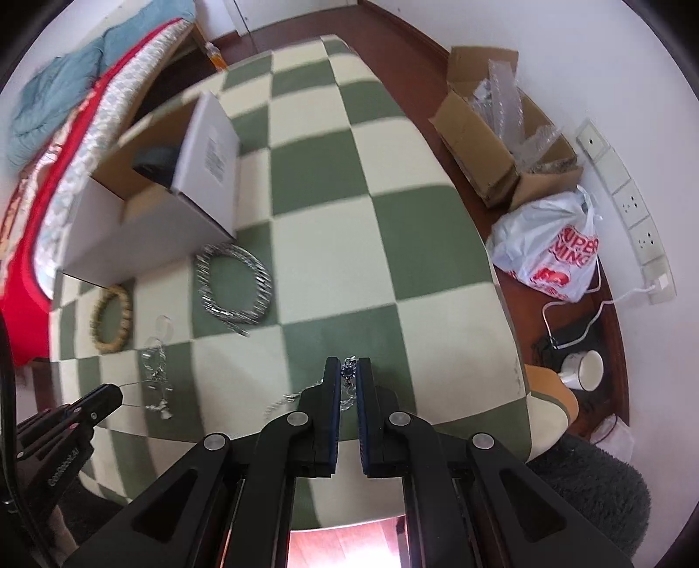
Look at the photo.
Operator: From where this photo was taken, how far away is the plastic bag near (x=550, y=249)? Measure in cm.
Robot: 43.1 centimeters
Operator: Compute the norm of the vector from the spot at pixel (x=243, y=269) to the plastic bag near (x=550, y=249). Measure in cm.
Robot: 55.5 centimeters
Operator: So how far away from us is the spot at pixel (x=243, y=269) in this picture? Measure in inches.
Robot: 7.2 inches
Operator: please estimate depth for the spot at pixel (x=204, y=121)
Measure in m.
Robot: 0.145 meters
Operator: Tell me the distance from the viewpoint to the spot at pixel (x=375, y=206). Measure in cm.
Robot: 18.1 centimeters
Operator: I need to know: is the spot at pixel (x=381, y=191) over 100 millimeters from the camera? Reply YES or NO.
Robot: YES
